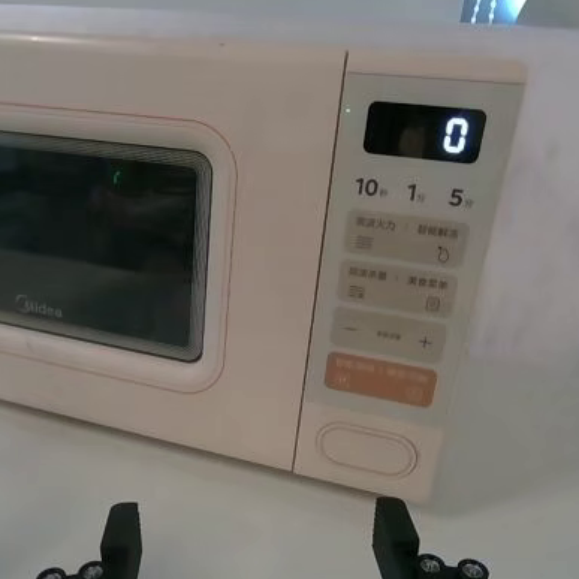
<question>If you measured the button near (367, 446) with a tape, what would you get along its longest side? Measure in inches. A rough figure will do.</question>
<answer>Roughly 2 inches</answer>
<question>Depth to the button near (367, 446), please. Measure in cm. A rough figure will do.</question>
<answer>Roughly 34 centimeters</answer>
